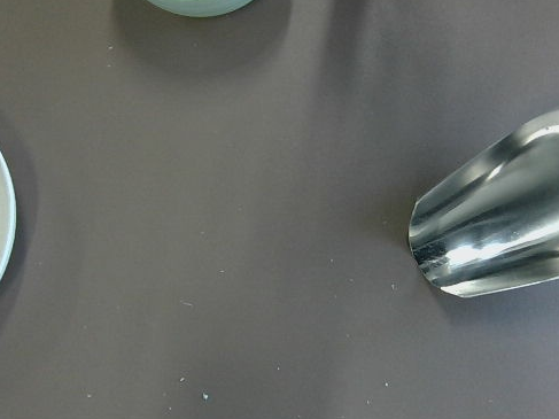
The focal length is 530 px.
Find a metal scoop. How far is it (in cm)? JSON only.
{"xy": [532, 204], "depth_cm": 32.6}
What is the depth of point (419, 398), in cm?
33.6
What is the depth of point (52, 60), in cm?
39.8
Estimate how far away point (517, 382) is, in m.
0.332
